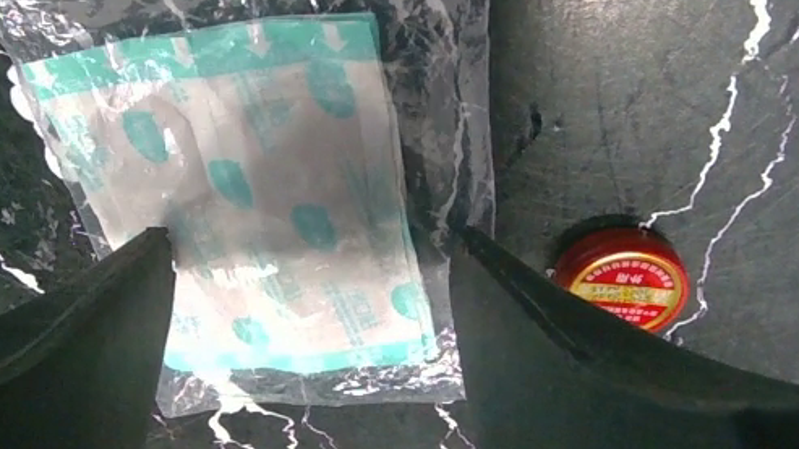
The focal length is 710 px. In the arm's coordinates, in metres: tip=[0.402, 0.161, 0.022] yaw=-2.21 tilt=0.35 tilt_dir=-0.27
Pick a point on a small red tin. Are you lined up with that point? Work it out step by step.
Small red tin: pixel (619, 269)
Spot straight below the gripper: (311, 232)
Gap right in the picture ≈ 0.064 m
Gap up in the picture ≈ 0.000 m
Picture right, in the arm's axes = (cos(yaw), sin(yaw)) = (cos(-2.21), sin(-2.21)) = (-0.597, -0.803)
Picture up, in the arm's axes = (-sin(yaw), cos(yaw)) = (0.803, -0.597)
Move = gap right × picture right + gap up × picture up = 0.064 × (-0.597, -0.803) + 0.000 × (0.803, -0.597) = (-0.038, -0.051) m
Target = tip + move = (0.402, 0.161) + (-0.038, -0.051) = (0.364, 0.110) m
Distance to move = √((-0.038)² + (-0.051)²) = 0.064 m
Lined up (within 0.02 m)? 0.064 ≥ 0.02, so no
